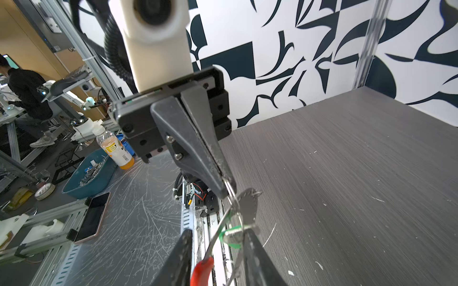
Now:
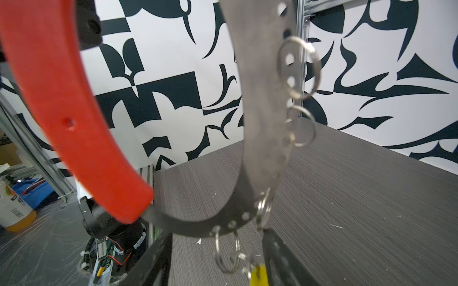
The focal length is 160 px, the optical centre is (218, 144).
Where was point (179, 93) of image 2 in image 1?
[236, 65]
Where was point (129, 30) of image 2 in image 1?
[196, 6]
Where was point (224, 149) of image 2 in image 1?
[273, 118]
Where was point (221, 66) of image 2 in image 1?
[280, 33]
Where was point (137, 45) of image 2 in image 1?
[203, 20]
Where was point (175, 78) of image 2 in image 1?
[233, 49]
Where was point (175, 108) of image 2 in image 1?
[231, 79]
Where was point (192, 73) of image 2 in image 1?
[250, 43]
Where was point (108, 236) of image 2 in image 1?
[193, 182]
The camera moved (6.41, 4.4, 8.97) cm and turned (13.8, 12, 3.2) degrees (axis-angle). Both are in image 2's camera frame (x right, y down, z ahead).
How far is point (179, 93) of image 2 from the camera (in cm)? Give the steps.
Same point in image 1: (236, 65)
Lens distortion: small
Without the rotation = (236, 65) rotated by (-13.8, -12, -3.2) degrees = (199, 109)
Parallax in x = 199 - 179 = 20 px
Pixels from centre = 199 - 218 = -19 px
Depth = (focal length · move right - pixels from centre · move ahead) / parallax = (160 · 6.41 - (-19) · 8.97) / 20 = (1025.6 - (-170.43)) / 20 = 1196.03 / 20 = 59.8 cm
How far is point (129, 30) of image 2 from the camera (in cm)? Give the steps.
Same point in image 1: (196, 6)
Lens distortion: small, but non-square pixels can throw off triangulation
Depth by eye ≈ 48.0 cm
